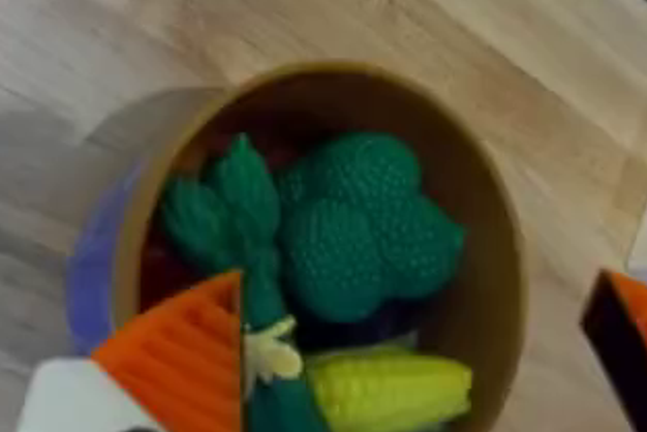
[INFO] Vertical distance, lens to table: 0.276 metres.
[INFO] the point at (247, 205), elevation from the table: 0.096 metres.
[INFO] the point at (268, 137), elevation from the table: 0.046 metres.
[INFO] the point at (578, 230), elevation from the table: 0.000 metres.
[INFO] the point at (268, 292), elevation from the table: 0.095 metres.
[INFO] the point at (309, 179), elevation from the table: 0.080 metres.
